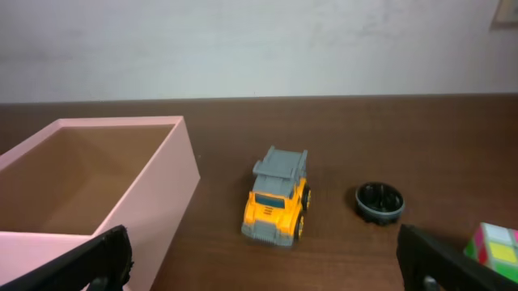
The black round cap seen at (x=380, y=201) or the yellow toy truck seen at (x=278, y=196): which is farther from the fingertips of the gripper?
The black round cap
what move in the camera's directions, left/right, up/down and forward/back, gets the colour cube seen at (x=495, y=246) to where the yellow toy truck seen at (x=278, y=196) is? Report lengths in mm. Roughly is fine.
Left 164 mm, up 28 mm, forward 61 mm
